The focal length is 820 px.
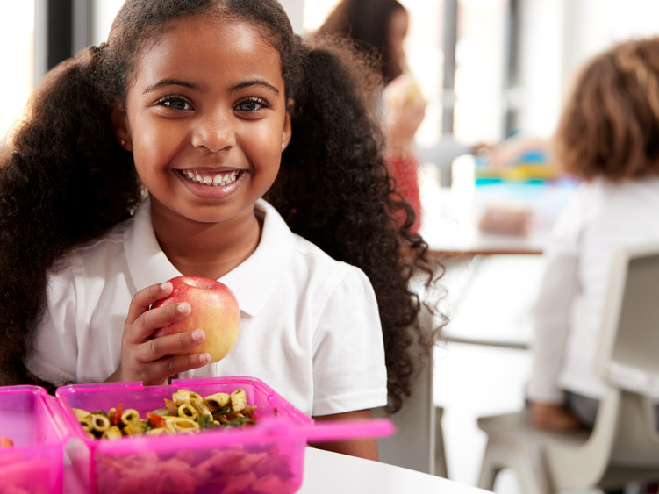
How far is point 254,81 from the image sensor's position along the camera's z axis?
869mm

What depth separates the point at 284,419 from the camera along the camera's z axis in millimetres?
655

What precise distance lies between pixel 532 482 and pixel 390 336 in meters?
0.54

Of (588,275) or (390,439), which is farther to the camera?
(588,275)

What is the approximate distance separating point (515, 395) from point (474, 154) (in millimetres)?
961

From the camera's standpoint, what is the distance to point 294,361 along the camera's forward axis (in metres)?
0.96

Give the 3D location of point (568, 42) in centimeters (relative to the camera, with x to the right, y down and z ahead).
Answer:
(187, -160, 639)

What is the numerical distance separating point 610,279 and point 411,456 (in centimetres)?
45

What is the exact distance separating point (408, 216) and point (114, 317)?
428 mm

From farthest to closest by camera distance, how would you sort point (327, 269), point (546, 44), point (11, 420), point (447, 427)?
point (546, 44) → point (447, 427) → point (327, 269) → point (11, 420)

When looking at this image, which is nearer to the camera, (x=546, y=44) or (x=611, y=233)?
(x=611, y=233)

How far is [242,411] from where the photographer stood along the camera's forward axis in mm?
755

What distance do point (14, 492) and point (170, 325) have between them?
228 millimetres

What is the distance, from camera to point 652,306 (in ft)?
4.34

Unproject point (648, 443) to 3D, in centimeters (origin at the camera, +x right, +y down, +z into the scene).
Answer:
(53, 33, 137)

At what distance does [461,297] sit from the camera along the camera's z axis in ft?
4.27

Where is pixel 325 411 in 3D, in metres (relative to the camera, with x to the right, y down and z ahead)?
(-0.01, 0.19, 0.97)

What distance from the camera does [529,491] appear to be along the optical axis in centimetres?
145

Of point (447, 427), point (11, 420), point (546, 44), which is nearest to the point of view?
point (11, 420)

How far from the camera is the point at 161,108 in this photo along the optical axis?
0.86m

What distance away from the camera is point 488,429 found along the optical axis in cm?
153

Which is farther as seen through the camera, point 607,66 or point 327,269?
point 607,66

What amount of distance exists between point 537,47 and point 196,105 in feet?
19.6
